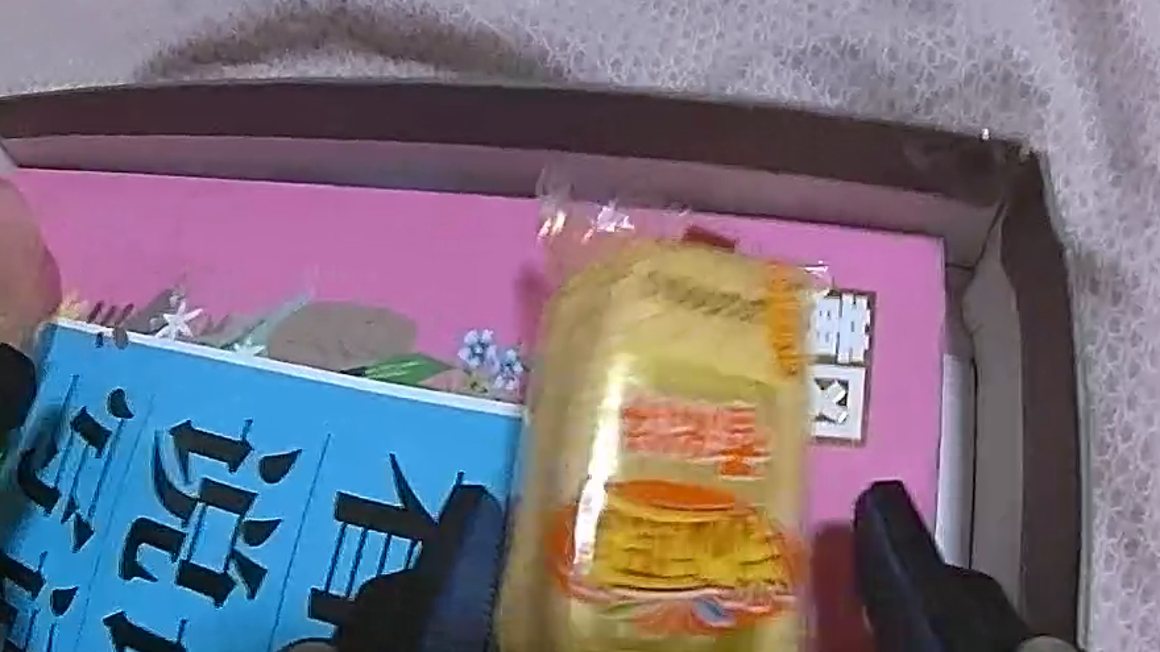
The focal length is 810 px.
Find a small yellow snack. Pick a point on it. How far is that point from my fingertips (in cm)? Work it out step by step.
Where the fingertips would meet: pixel (692, 517), depth ~ 12.9 cm
Small yellow snack: pixel (651, 606), depth ~ 10.0 cm
Ahead = object depth - fingertip depth = 10.0 - 12.9 = -2.9 cm
Right of the fingertips ~ -0.5 cm
Down from the fingertips ~ 0.4 cm
Straight-line distance = sqrt(ahead**2 + right**2 + down**2) = sqrt((-2.9)**2 + (-0.5)**2 + 0.4**2) = 3.0 cm
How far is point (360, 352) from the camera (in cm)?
16.0
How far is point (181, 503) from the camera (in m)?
0.144
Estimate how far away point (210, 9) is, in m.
0.213
